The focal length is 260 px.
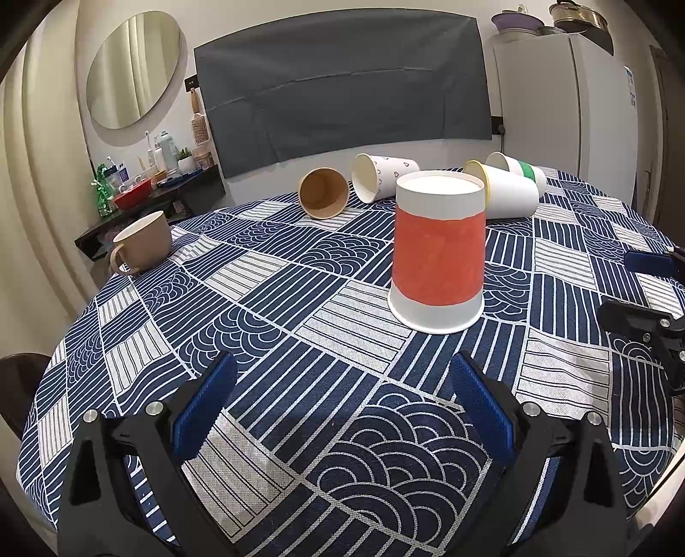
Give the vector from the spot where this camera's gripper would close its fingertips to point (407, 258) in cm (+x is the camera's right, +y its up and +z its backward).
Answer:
(3.9, 4.8, -2.3)

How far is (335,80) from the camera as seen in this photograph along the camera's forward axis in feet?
2.531

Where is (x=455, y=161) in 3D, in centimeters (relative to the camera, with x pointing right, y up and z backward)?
(48.6, 50.8, -97.3)

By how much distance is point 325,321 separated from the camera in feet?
0.631

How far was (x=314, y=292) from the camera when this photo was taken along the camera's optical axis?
0.222 m

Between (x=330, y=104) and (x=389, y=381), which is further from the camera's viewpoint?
(x=330, y=104)

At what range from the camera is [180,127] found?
78.5 cm

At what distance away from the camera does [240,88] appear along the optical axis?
75.1 centimetres

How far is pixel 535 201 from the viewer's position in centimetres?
25.1

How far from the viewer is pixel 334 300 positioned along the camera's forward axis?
0.210 meters

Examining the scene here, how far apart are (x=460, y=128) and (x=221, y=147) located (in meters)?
0.979

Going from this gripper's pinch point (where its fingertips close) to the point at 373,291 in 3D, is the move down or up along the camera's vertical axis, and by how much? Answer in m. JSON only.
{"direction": "up", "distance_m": 0.026}

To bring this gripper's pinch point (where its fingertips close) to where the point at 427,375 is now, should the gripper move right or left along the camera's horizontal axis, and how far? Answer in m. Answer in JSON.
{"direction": "right", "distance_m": 0.050}

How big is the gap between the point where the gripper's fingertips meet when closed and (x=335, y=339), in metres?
0.046

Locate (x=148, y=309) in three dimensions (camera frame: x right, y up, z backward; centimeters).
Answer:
(-22.0, -3.3, -24.1)

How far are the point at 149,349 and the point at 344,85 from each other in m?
1.003

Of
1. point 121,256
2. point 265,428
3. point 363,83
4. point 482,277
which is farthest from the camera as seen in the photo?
point 363,83

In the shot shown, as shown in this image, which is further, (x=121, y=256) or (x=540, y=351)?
(x=121, y=256)

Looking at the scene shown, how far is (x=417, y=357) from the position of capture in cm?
15.2

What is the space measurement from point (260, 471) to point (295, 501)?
0.025m

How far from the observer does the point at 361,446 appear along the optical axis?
0.112m

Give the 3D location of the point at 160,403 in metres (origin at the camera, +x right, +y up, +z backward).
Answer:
(-0.058, -0.040, -0.063)

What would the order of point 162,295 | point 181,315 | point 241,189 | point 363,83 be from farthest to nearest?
point 241,189 → point 363,83 → point 162,295 → point 181,315

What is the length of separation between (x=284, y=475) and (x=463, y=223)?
160 mm

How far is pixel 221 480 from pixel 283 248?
9.73 inches

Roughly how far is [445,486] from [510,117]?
1274 mm

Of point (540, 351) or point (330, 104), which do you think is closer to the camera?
point (540, 351)
